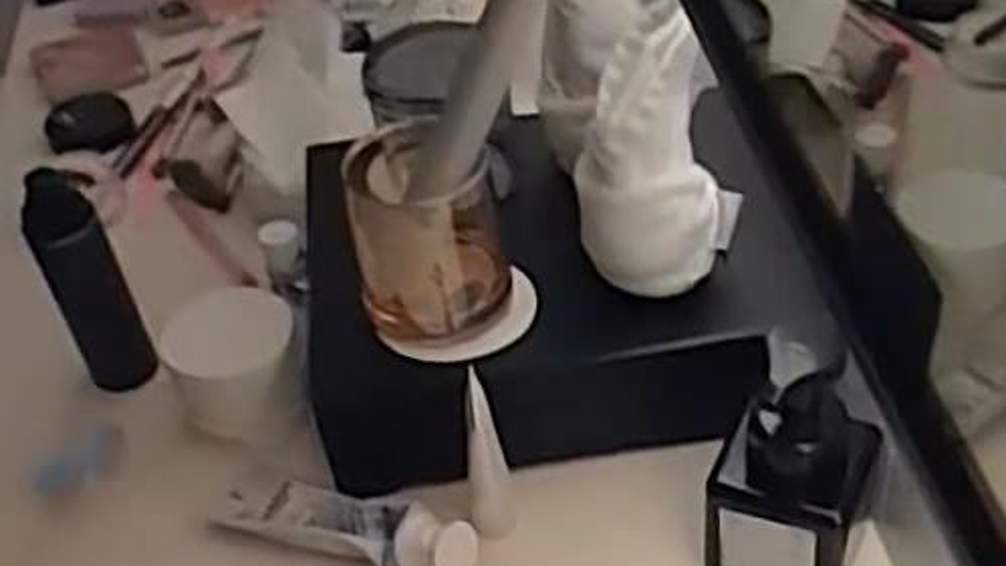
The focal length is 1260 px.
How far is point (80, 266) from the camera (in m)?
0.674
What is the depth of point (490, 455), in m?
0.604
